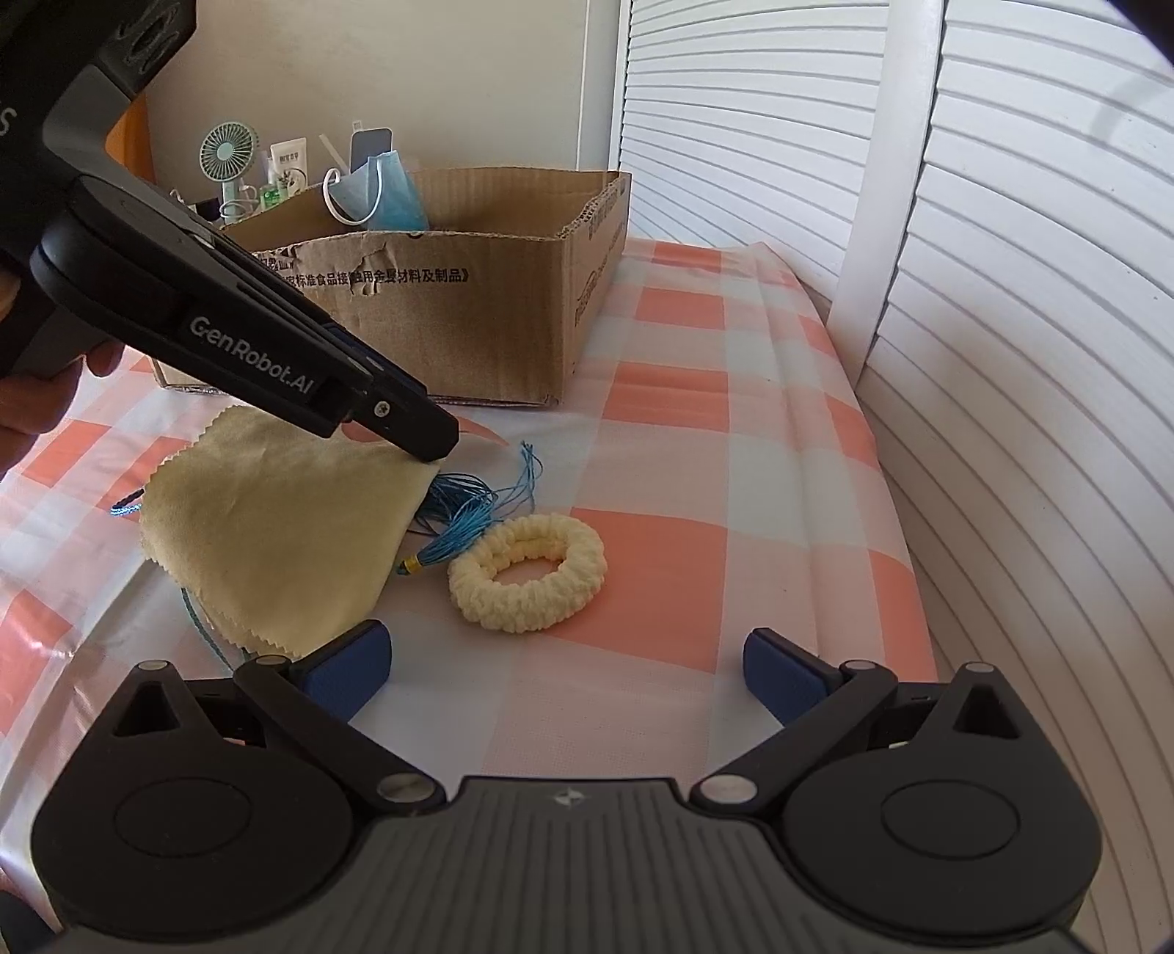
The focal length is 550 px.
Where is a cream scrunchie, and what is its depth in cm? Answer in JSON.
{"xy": [536, 604], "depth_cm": 14.6}
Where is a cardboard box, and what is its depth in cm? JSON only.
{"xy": [483, 306], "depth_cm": 19.9}
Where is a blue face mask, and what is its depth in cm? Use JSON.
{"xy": [376, 197], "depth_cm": 32.8}
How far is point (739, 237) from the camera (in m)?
0.526
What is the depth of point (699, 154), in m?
0.572
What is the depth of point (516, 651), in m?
0.146
